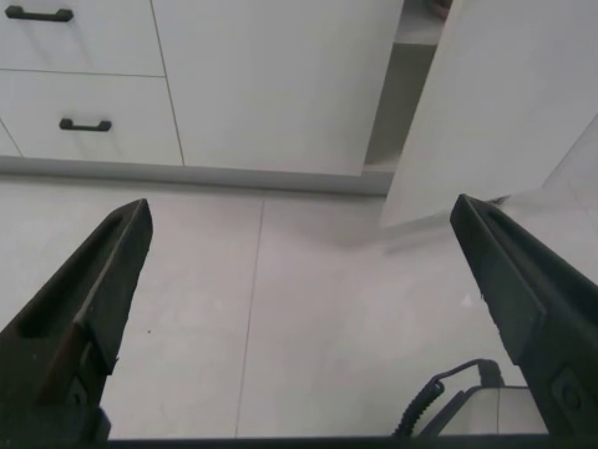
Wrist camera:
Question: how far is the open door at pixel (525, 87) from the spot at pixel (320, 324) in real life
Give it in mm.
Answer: 506

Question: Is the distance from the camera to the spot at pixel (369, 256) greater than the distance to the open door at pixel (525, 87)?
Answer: yes

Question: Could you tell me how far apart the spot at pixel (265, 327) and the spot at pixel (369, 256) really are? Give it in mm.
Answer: 254

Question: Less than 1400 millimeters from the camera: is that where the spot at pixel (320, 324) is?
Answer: yes

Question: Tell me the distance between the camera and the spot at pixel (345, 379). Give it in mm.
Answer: 660

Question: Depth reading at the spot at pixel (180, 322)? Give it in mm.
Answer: 695

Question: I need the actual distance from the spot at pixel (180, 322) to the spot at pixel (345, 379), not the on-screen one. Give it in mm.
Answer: 293

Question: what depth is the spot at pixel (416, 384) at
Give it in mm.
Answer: 664

